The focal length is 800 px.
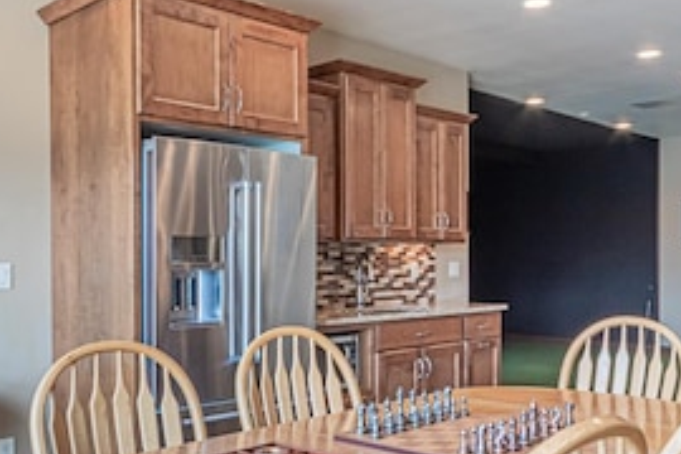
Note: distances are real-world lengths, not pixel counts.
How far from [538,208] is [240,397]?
30.7 ft

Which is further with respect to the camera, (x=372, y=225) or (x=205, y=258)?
(x=372, y=225)

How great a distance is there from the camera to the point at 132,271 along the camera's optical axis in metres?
3.26

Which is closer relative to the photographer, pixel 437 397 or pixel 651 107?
pixel 437 397

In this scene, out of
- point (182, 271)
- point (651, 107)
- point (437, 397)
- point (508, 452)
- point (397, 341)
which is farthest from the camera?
point (651, 107)

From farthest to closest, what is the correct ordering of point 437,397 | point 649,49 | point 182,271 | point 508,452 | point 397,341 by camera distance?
1. point 649,49
2. point 397,341
3. point 182,271
4. point 437,397
5. point 508,452

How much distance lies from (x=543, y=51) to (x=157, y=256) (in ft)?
11.0

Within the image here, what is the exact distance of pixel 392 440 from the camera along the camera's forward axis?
6.25 ft

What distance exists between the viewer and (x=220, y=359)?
11.4ft

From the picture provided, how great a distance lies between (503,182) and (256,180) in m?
8.39

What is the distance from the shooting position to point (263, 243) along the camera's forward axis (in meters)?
3.66

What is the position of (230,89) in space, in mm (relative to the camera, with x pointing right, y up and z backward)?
(-487, 600, -3672)

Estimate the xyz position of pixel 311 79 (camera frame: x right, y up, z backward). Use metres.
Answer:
(-0.16, 0.83, -4.69)

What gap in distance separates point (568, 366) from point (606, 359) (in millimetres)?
143

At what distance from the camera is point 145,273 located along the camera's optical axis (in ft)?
10.7

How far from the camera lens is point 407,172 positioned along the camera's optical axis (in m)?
5.06

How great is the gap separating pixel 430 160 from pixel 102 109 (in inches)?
97.8

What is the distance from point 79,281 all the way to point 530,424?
231cm

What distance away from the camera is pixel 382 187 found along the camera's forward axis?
488cm

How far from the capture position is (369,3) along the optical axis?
4.51 meters

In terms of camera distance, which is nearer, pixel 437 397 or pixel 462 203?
pixel 437 397

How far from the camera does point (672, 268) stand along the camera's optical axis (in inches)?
372

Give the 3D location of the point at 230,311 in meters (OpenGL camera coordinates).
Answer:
(-0.48, -0.38, -3.53)
